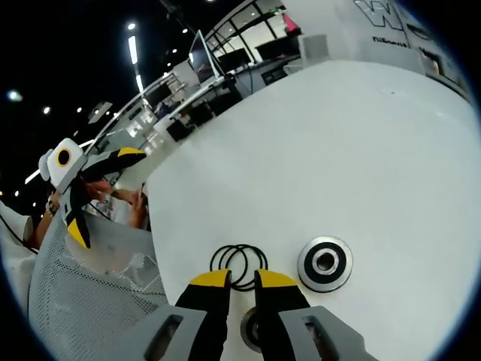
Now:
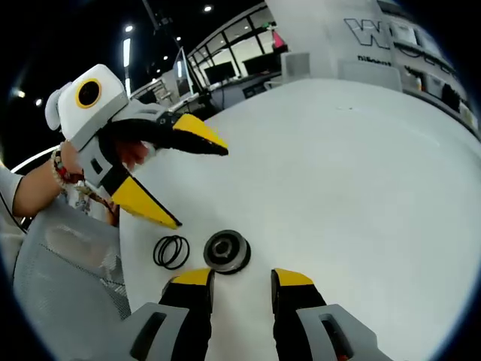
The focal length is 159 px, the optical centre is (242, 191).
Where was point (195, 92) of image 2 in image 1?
[219, 75]
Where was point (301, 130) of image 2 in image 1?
[355, 114]
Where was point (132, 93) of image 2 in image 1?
[145, 89]
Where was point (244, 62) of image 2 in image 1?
[257, 48]
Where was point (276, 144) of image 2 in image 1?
[334, 128]
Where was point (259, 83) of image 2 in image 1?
[277, 67]
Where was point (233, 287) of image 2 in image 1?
[332, 303]
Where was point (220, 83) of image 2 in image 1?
[235, 71]
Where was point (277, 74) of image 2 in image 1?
[294, 58]
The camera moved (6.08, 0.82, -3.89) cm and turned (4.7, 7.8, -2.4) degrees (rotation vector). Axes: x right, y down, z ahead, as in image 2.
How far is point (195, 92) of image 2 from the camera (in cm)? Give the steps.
Match in image 1: (219, 75)
Lens distortion: too large to triangulate
Estimated depth ≈ 53.2 cm
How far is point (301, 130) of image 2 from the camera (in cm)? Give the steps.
Match in image 1: (355, 114)
Lens distortion: too large to triangulate
Estimated depth ≈ 28.3 cm
